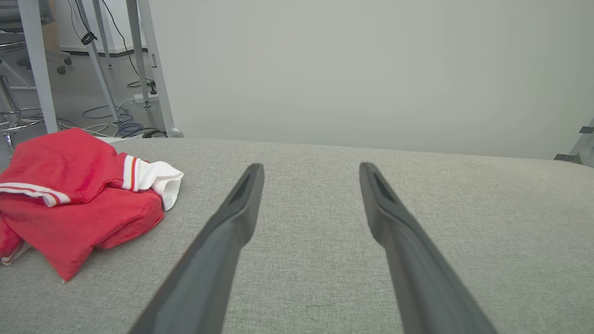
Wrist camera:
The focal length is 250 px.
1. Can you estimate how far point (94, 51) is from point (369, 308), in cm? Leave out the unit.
151
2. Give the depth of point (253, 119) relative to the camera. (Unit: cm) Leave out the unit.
69
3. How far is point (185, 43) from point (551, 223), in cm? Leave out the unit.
78
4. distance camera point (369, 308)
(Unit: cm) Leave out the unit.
21
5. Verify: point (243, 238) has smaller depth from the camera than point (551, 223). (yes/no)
Yes
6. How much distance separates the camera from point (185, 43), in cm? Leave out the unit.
59
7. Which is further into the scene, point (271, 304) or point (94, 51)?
point (94, 51)
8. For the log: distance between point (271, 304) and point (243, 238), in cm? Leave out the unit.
16
